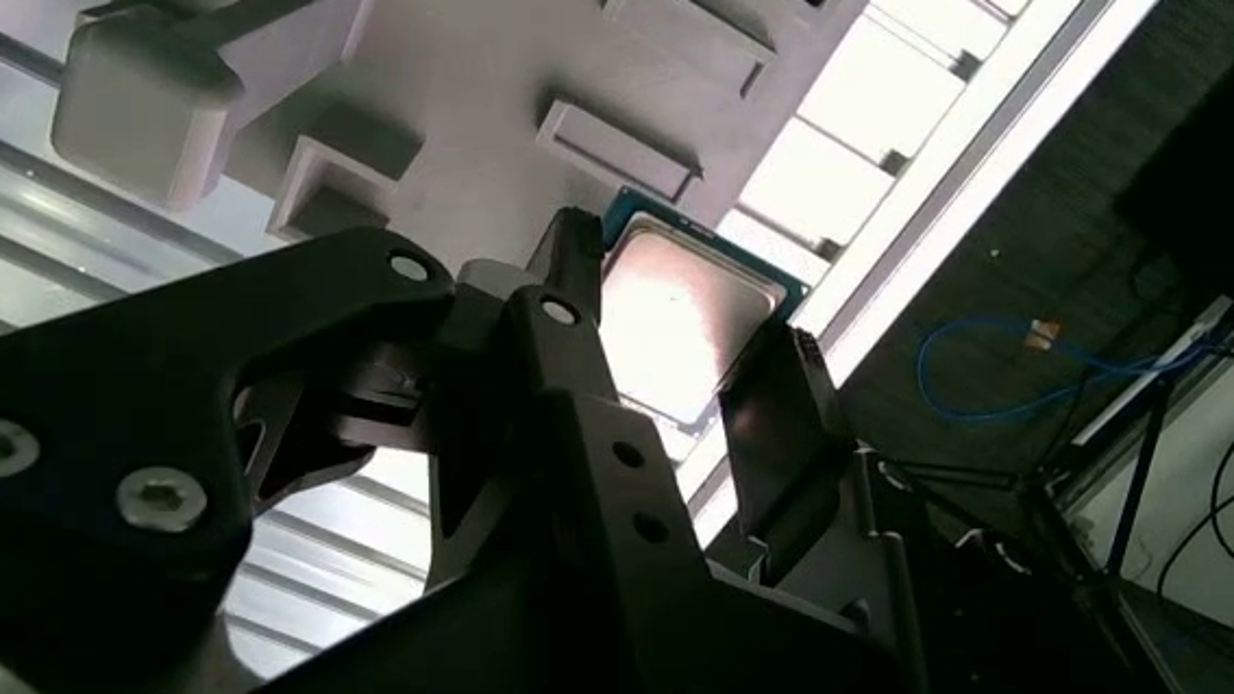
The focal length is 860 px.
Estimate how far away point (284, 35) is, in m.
0.215
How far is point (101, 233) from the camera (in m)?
0.334
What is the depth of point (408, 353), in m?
0.105
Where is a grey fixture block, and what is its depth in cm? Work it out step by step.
Position in the image: (577, 133)
Edge pixels: (544, 118), (681, 195)
Size in pixels = sqrt((681 - 544)**2 + (195 - 118)**2) = 157 px
Physical size ~ 5.4 cm
Depth = focal length * physical size / size in pixels = 860 * 5.4 / 157 = 29.6 cm
